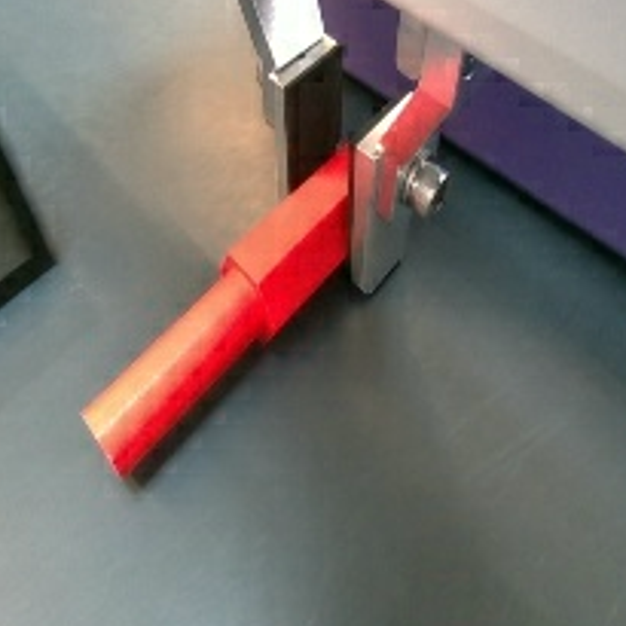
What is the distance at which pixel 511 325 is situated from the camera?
13.9cm

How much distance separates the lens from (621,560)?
10.8 cm

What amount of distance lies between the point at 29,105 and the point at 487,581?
202mm

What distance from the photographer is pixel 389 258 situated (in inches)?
5.65

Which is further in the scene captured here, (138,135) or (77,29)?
(77,29)

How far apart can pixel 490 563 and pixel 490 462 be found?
0.019m

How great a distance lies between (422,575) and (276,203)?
0.325ft

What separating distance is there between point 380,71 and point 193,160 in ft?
0.241

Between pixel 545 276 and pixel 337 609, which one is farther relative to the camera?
pixel 545 276

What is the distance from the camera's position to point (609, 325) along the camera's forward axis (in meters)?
0.139

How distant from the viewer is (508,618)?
102mm

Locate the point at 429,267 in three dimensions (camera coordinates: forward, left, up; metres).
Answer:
(0.149, -0.036, 0.011)

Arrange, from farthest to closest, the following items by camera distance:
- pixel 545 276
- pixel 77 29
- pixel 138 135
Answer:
pixel 77 29
pixel 138 135
pixel 545 276

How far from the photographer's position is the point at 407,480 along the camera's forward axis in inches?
4.60

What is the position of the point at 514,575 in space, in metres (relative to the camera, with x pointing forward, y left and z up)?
(0.106, -0.046, -0.045)

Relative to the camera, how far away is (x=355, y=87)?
193 mm

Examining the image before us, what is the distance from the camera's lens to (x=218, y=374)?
0.125 meters

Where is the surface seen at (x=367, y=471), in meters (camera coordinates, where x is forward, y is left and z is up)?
(0.118, -0.014, -0.030)

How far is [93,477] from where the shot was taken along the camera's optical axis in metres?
0.117

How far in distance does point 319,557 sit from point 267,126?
12.2 cm

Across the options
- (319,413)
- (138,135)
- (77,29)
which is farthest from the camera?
(77,29)

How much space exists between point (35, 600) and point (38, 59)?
6.71 inches

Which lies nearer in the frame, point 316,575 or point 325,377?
point 316,575
